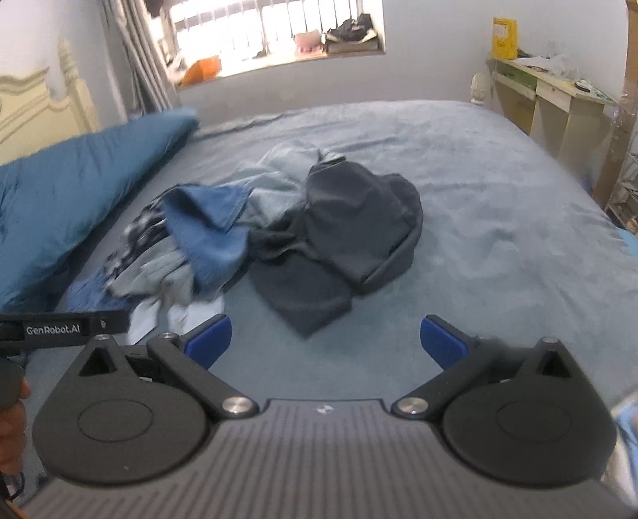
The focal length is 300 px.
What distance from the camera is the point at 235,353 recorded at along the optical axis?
0.46 meters

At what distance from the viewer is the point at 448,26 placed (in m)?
1.43

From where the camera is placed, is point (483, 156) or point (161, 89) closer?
point (483, 156)

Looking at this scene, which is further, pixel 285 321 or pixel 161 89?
pixel 161 89

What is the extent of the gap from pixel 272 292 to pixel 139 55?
197.9 cm

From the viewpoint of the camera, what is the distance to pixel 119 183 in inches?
30.53

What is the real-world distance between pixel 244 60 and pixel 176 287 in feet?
7.59

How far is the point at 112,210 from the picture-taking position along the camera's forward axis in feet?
2.60

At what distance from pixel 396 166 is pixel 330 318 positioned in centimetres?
51.8

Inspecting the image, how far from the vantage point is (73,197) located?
638mm

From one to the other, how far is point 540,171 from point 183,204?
98.1 cm

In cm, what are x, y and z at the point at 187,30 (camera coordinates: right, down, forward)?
(-119.2, -196.0, 183.3)

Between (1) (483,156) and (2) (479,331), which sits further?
(1) (483,156)

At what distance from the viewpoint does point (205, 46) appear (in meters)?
1.96

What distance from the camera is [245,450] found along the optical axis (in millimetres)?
47

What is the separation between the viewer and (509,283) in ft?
1.55

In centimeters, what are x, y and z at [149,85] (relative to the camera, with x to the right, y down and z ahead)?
(-109.5, -107.0, 140.3)

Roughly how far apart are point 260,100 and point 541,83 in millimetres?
1888

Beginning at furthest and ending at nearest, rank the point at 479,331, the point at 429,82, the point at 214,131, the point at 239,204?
the point at 429,82 → the point at 214,131 → the point at 239,204 → the point at 479,331

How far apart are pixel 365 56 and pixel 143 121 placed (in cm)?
146.8

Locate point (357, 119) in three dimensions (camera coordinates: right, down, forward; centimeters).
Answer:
(12.8, -54.5, 110.0)

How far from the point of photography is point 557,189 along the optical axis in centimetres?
65.2

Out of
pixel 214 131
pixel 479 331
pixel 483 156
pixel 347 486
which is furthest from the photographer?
pixel 214 131
